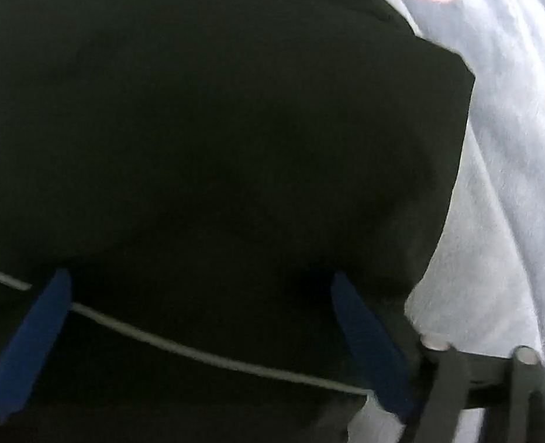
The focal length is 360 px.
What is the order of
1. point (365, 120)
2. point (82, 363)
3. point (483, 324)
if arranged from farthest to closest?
point (483, 324)
point (365, 120)
point (82, 363)

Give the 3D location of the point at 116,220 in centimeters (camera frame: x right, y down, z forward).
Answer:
(-5.0, 0.0, 10.8)

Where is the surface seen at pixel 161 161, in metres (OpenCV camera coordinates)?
(-0.036, -0.019, 0.111)

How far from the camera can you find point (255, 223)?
11.9cm

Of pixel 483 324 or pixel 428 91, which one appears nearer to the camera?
pixel 428 91

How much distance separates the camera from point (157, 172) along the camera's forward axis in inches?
4.37

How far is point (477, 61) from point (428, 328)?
0.154 m

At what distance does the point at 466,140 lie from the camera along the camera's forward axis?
6.88 inches

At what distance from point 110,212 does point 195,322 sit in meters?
0.045

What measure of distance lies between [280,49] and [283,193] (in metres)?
0.052

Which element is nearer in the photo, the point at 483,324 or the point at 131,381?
the point at 131,381

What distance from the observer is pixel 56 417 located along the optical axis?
0.097m

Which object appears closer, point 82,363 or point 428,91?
point 82,363

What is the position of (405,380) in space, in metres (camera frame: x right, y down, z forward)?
(0.033, 0.038, 0.076)

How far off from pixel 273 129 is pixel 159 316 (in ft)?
0.239

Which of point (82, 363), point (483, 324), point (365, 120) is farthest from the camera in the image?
point (483, 324)

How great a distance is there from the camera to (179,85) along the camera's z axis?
11.1 cm

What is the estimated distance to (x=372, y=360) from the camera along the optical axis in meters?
0.091

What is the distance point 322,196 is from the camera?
0.123m

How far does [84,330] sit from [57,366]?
0.058 feet

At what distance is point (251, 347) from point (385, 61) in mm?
117

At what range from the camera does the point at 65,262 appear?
0.344 feet

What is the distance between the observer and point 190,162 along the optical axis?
11.3cm
